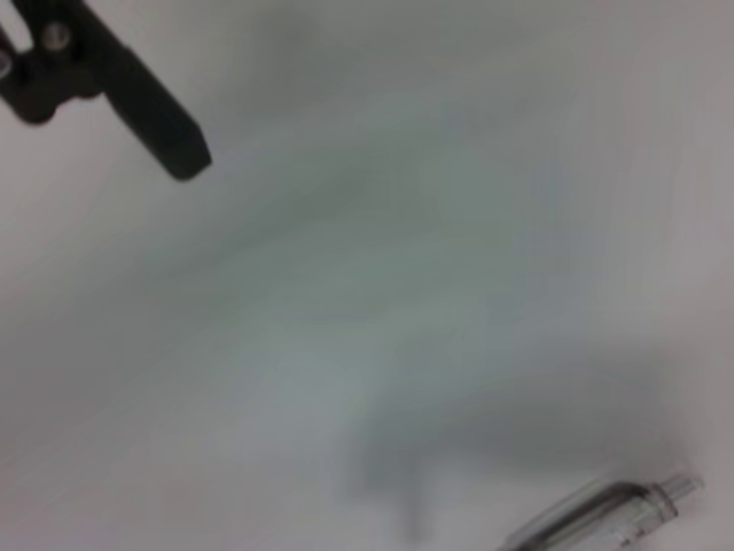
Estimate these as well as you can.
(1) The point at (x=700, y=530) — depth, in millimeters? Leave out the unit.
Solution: 205
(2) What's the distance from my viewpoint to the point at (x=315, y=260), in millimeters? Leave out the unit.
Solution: 236
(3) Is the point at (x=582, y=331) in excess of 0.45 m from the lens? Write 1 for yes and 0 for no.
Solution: 0
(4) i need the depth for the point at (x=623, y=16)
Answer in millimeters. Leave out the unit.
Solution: 240
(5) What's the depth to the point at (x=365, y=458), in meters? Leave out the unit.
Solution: 0.218
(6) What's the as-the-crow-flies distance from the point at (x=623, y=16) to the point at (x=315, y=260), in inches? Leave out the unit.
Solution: 5.3
